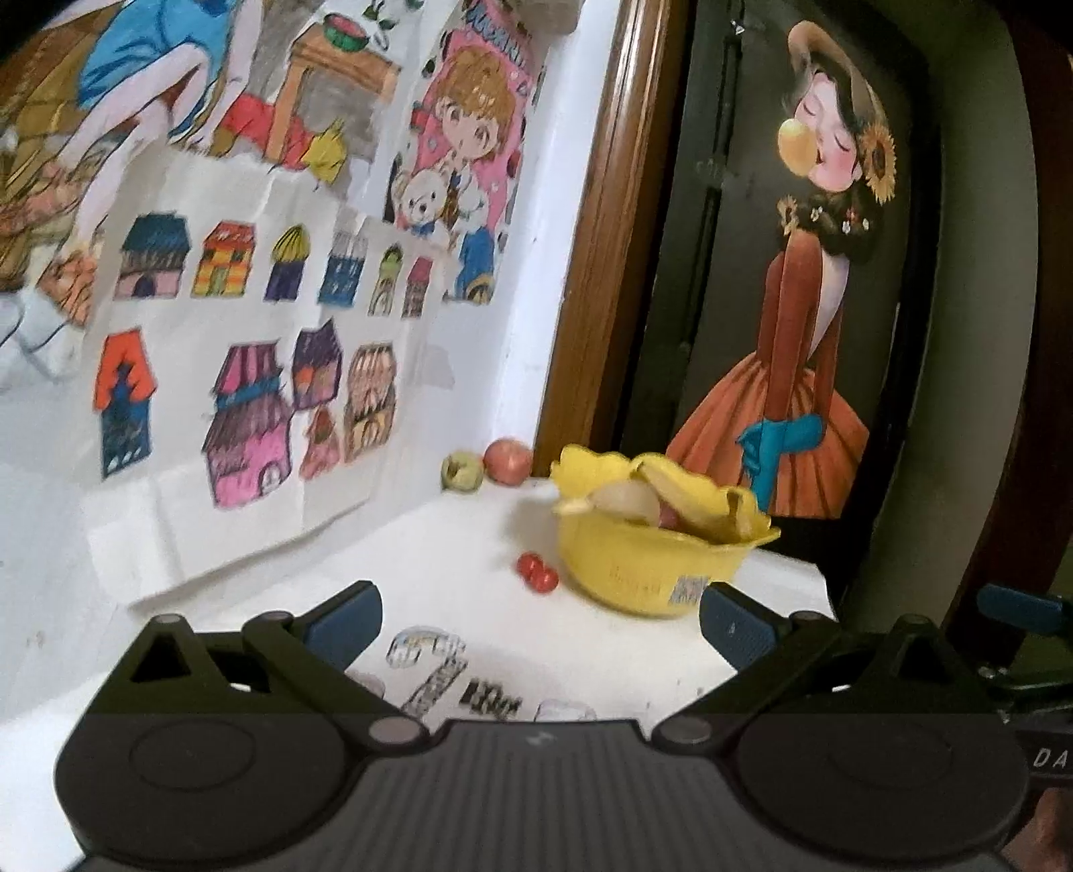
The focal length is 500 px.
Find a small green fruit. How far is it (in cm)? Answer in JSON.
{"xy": [463, 467], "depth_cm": 60.6}
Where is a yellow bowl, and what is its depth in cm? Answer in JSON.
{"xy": [642, 570], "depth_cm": 37.7}
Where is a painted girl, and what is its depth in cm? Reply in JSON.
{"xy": [776, 428], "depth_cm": 99.3}
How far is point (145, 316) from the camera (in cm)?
20.0
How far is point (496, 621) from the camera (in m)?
0.379
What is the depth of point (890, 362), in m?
1.024
